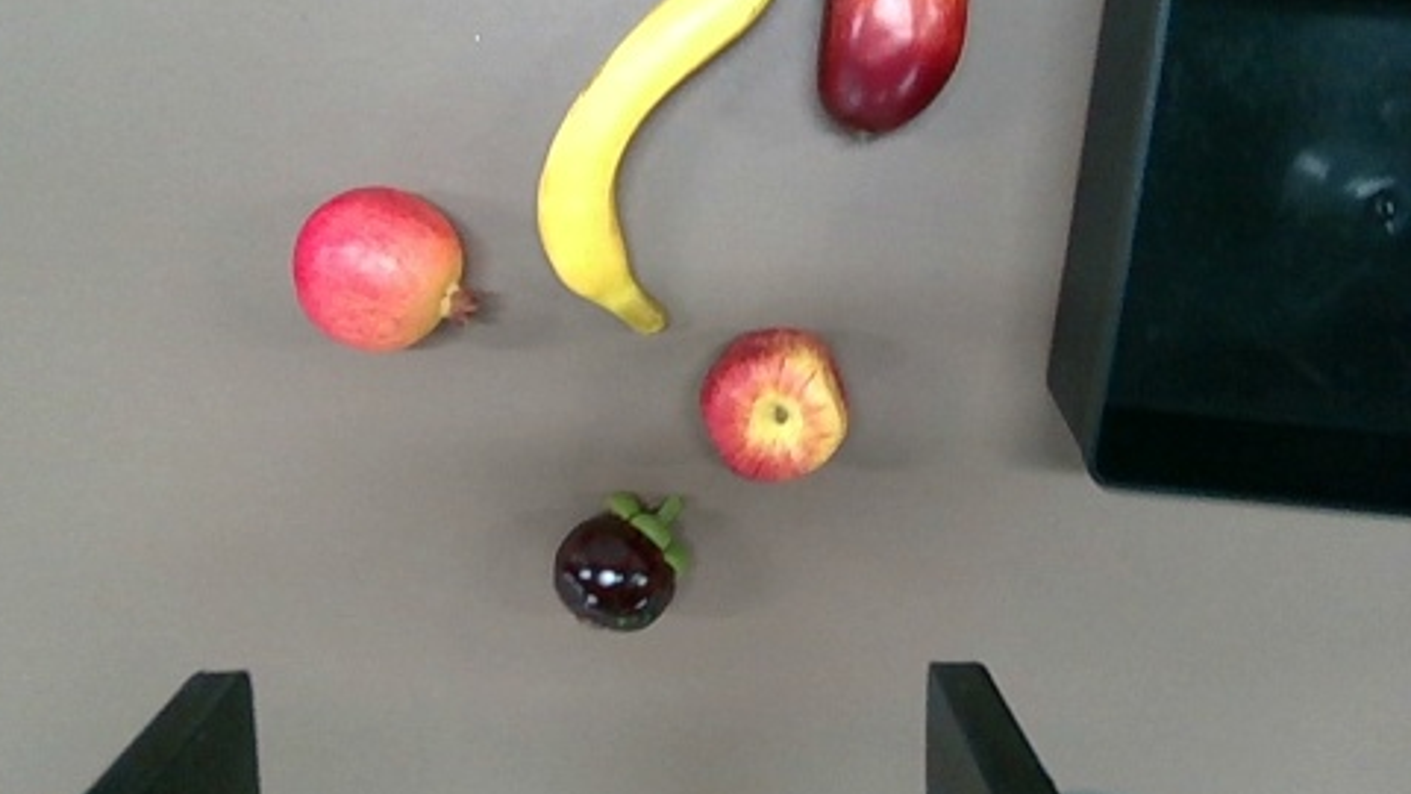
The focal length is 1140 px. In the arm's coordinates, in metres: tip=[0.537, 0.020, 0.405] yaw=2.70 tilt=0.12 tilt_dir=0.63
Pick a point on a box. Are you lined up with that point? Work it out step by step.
Box: at (1103, 310)
Where the gripper would land: (697, 228)
Error right in the image ≈ 0.172 m
Error up in the image ≈ -0.022 m
Image right, in the arm's axes = (cos(yaw), sin(yaw)) = (cos(2.70), sin(2.70)) = (-0.904, 0.427)
Image up, in the arm's axes = (-sin(yaw), cos(yaw)) = (-0.427, -0.904)
Move = error right · image right + error up · image up = 0.172 · (-0.904, 0.427) + (-0.022) · (-0.427, -0.904) = (-0.146, 0.093) m
New position = tip + move = (0.537, 0.020) + (-0.146, 0.093) = (0.391, 0.113) m
Length of the move = √((-0.146)² + 0.093²) = 0.173 m
Lined up (within 0.02 m)? 0.173 ≥ 0.02, so no
